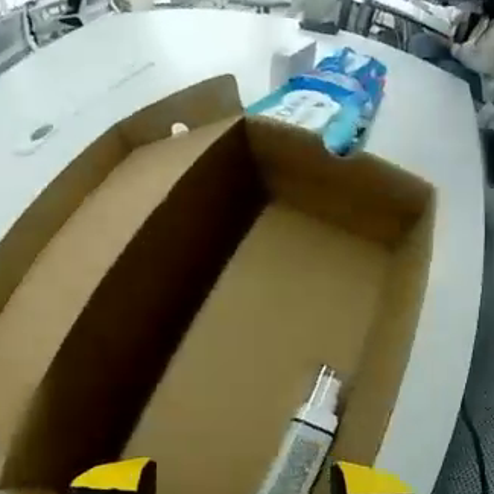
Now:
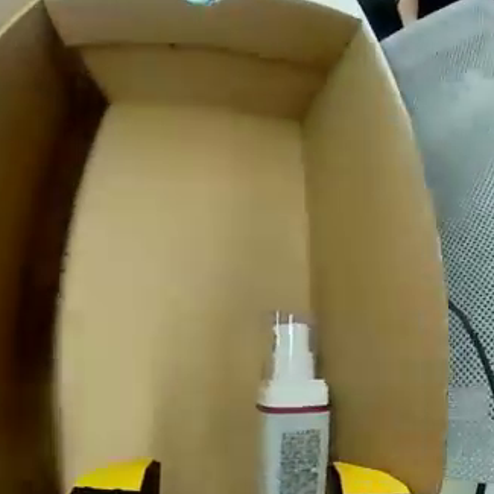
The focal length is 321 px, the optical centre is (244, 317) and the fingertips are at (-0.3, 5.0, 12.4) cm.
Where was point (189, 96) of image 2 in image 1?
[322, 213]
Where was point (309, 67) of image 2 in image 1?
[401, 215]
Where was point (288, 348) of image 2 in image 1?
[323, 390]
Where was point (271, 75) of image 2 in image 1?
[377, 213]
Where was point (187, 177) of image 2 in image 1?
[304, 270]
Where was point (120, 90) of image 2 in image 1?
[279, 195]
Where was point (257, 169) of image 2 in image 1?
[351, 277]
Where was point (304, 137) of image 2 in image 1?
[390, 263]
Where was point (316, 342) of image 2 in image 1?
[344, 394]
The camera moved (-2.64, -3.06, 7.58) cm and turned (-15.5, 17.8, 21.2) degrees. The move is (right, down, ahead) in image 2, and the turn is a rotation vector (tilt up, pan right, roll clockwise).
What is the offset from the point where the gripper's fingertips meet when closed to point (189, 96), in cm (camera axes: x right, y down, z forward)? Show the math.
Same point in image 1: (322, 213)
Lens distortion: too large to triangulate
Depth by eye ≈ 15.6 cm
Right of the camera ≈ -3.3 cm
Down from the camera ≈ -13.2 cm
Offset = (right, down, depth) - fingertips = (-3.3, -13.2, 15.6) - (-0.3, 5.0, 12.4) = (-3.0, -18.2, 3.2) cm
Would closing now pinch that exact spot? no
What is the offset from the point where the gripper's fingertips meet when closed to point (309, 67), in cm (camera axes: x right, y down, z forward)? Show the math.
Same point in image 1: (401, 215)
Lens distortion: large, but it mostly cancels out here
Without the rotation = (401, 215) rotated by (15.5, -17.8, -21.2) degrees = (241, 85)
Disparity in x = 241 - 309 = -68 px
Pixels from centre = 241 - 244 = -3 px
Depth = (focal length * move right - pixels from centre * move ahead) / disparity = (321 * (-2.64) - (-3) * 7.58) / (-68) = (-847.44 - (-22.74)) / (-68) = -824.7 / (-68) = 12.1 cm
Right of the camera ≈ 3.2 cm
Down from the camera ≈ -12.4 cm
Offset = (right, down, depth) - fingertips = (3.2, -12.4, 12.1) - (-0.3, 5.0, 12.4) = (3.5, -17.4, -0.3) cm
Would closing now pinch that exact spot? no
